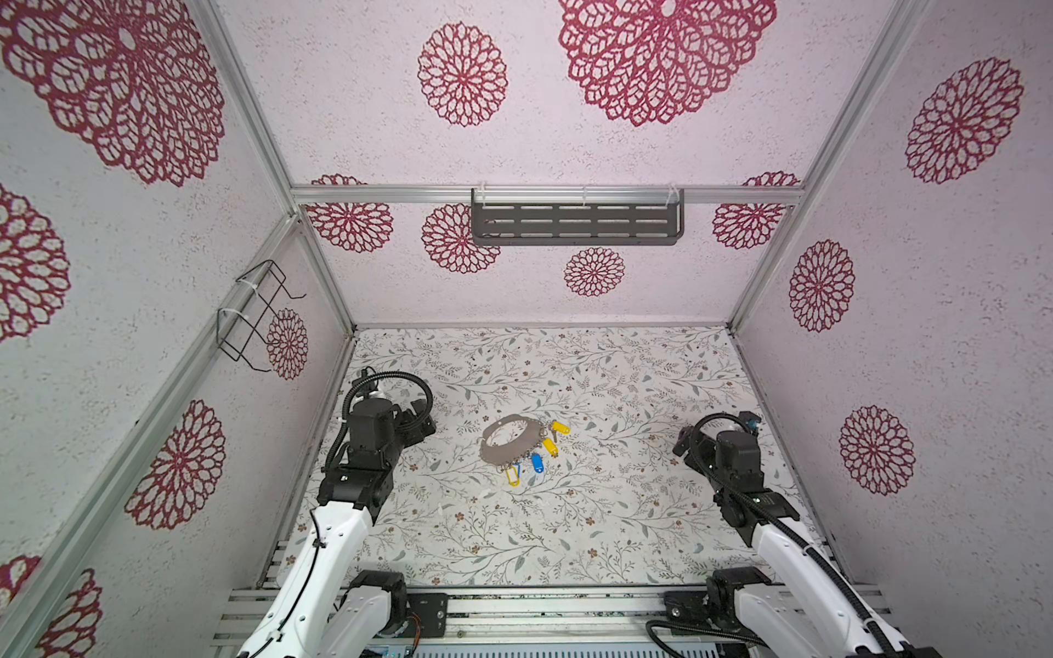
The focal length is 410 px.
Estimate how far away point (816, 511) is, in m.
0.929
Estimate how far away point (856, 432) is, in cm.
84.1
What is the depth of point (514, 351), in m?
1.181
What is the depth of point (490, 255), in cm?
110.2
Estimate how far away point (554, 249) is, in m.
1.093
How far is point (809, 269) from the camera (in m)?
0.972
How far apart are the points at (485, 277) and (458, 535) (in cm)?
67.9
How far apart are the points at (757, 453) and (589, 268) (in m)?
0.678
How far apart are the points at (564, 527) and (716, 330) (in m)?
0.770
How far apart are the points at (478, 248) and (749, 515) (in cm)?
85.3
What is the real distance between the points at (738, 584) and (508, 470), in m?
0.487
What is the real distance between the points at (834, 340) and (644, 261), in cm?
47.7
